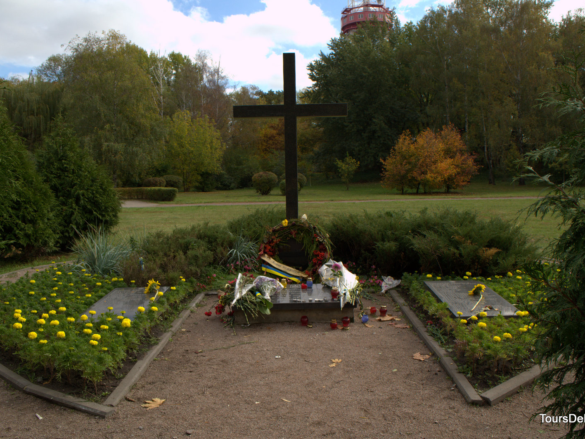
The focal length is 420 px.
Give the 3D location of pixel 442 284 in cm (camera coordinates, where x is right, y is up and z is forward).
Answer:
(183, -80, 509)

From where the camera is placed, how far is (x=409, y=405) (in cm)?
289

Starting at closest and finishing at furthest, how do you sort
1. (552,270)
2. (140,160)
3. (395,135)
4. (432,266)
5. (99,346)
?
1. (552,270)
2. (99,346)
3. (432,266)
4. (140,160)
5. (395,135)

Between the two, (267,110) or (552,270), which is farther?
(267,110)

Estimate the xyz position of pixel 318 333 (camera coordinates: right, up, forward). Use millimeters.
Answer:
(260, -1164, 4247)

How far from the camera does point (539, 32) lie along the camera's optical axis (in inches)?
976

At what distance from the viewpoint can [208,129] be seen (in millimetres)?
34545

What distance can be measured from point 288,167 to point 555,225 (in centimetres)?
792

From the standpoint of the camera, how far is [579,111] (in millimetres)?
2080

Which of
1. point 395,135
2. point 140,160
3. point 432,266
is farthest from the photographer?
point 395,135

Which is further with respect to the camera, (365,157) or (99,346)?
(365,157)

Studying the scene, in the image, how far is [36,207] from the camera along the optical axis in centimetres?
726

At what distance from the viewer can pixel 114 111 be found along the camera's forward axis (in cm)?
2761

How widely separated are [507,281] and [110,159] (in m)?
26.9

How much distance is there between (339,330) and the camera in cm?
433

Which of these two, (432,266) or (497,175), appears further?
(497,175)

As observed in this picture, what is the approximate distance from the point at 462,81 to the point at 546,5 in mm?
6181

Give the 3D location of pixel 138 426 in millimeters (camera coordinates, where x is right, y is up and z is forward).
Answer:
(-985, -1329, 2673)

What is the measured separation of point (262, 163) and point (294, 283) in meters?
34.9

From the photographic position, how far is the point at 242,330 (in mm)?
4393

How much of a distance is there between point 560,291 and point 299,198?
1943cm

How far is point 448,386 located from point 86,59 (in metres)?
31.2

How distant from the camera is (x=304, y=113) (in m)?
6.35
